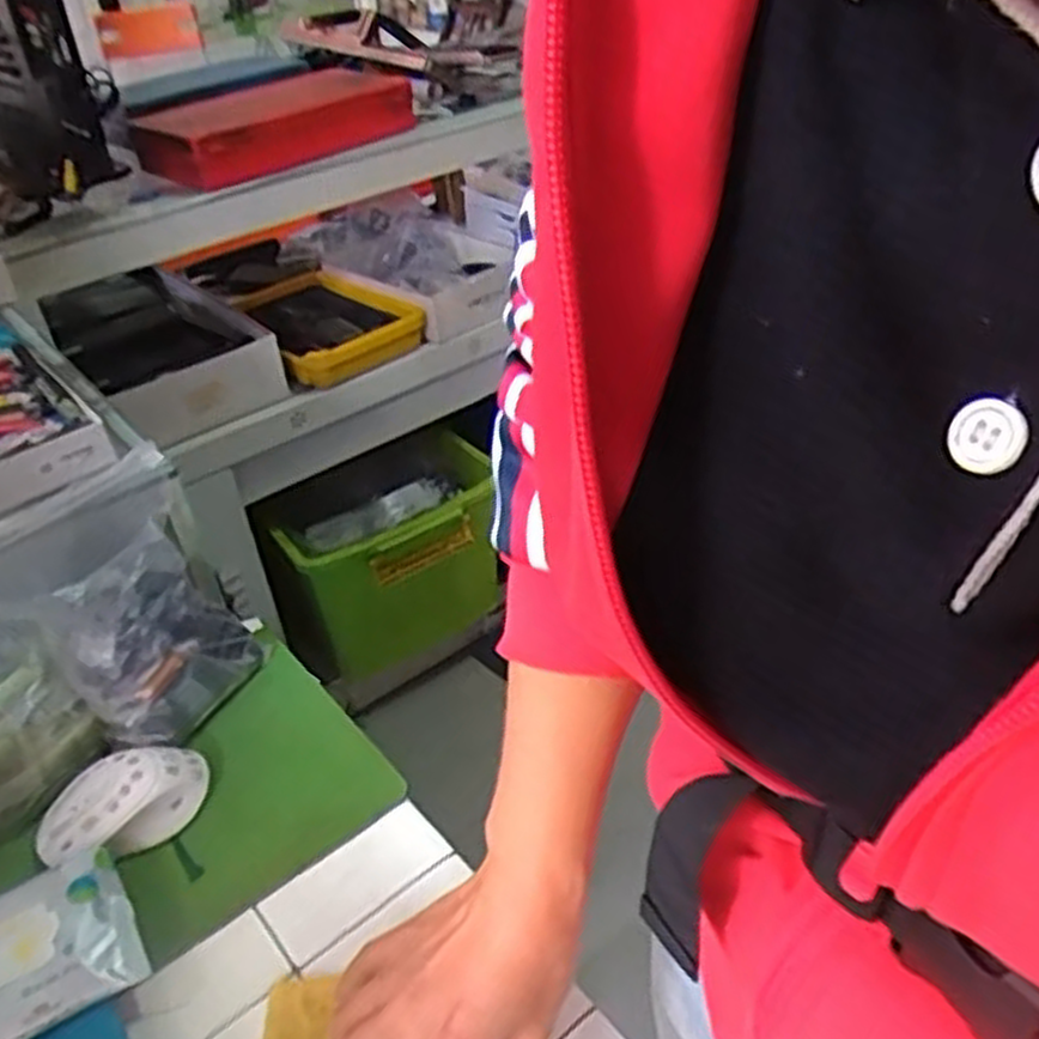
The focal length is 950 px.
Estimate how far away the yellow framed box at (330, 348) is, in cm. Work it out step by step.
Endpoints: (232, 301), (424, 341)
True size ~ 30.3 cm
Size in the image = sqrt((424 - 232)**2 + (341 - 301)**2) = 196 px
Distance = focal length * true size / size in the image = 950 * 30.3 / 196 = 146.9 cm
